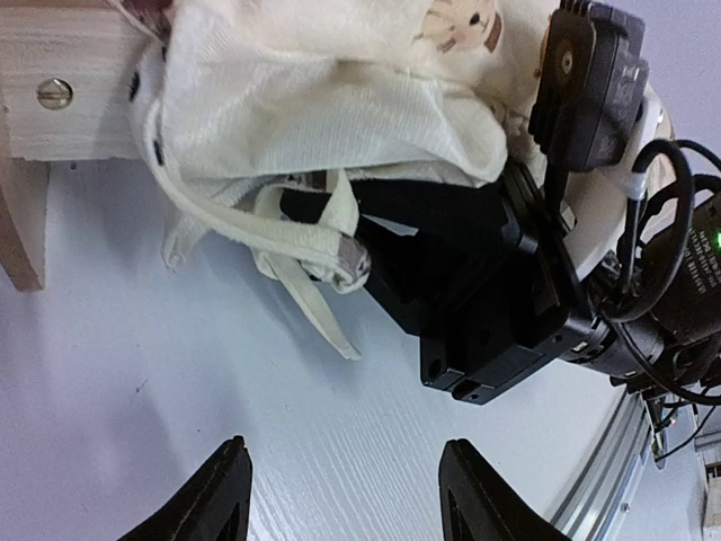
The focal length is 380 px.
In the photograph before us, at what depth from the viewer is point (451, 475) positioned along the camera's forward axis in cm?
7.9

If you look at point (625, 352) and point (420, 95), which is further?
point (625, 352)

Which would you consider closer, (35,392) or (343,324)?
(35,392)

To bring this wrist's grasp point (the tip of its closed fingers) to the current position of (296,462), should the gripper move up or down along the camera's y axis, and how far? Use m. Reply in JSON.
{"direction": "down", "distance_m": 0.041}

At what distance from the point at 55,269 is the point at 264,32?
142mm

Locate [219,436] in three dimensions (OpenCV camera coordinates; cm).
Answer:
(-5.7, 7.6, 15.1)

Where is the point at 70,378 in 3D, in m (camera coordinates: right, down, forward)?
(-0.116, 0.047, 0.126)

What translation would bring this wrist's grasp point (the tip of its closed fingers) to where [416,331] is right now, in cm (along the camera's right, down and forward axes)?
(2.8, -2.5, 6.1)

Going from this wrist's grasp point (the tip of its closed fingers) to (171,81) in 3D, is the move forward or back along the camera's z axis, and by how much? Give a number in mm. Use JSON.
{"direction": "back", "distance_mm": 25}

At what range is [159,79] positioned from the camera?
0.067 m

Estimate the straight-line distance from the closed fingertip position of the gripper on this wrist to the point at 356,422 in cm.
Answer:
10.1

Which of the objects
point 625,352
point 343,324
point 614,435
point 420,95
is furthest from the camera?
point 614,435

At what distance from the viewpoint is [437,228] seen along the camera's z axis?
12.4 centimetres

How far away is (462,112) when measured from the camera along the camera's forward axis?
112mm

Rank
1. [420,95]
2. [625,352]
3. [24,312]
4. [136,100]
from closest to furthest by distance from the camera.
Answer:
[136,100] < [420,95] < [24,312] < [625,352]

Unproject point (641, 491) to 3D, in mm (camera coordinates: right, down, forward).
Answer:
(350, 272, 308)

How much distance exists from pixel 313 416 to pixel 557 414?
0.776ft

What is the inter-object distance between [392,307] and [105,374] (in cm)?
12.5

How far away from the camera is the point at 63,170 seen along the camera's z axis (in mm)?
156

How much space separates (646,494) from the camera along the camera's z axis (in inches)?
12.35

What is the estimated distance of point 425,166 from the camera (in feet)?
0.406

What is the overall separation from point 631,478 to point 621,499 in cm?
4.2

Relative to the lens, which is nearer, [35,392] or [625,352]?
[35,392]

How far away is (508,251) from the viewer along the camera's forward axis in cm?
11.9

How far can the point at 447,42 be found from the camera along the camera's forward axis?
92 millimetres

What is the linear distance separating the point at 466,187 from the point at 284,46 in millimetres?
78
